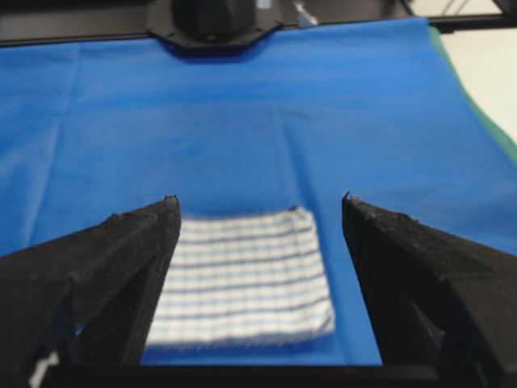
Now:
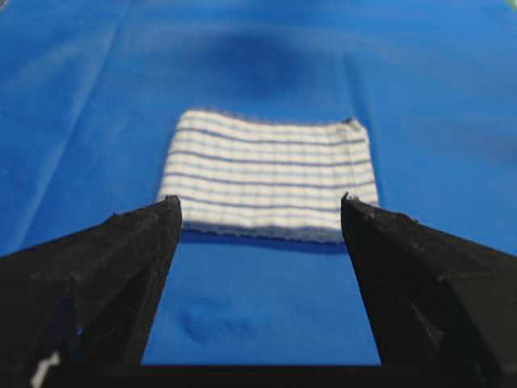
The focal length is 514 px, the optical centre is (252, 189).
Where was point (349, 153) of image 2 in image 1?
[297, 244]
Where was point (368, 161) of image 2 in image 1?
[316, 251]
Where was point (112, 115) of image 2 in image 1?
[65, 227]
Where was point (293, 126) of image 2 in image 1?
[242, 219]
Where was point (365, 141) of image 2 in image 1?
[311, 228]
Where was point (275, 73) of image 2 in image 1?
[221, 159]
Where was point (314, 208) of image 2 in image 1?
[269, 309]
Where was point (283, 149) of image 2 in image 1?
[235, 246]
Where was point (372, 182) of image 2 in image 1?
[322, 274]
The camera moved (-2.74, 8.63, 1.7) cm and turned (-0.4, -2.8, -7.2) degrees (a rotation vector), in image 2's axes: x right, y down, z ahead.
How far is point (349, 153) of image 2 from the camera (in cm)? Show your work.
In image 1: (297, 244)
Lens distortion: small
Without the rotation = (297, 244) rotated by (0.4, 2.8, 7.2) degrees = (315, 247)
Shift in y = 247 - 153 = 94 px
Pixels from centre = 247 - 189 = 58 px
Depth = (focal length × move down - pixels from centre × move ahead) / shift = (514 × 8.63 - 58 × 1.7) / 94 = (4435.82 - 98.6) / 94 = 4337.22 / 94 = 46.1 cm
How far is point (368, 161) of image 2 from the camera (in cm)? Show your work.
In image 1: (316, 251)
Lens distortion: small
Without the rotation = (316, 251) rotated by (0.4, 2.8, 7.2) degrees = (333, 257)
Shift in y = 257 - 161 = 96 px
Pixels from centre = 257 - 189 = 68 px
Depth = (focal length × move down - pixels from centre × move ahead) / shift = (514 × 8.63 - 68 × 1.7) / 96 = (4435.82 - 115.6) / 96 = 4320.22 / 96 = 45.0 cm
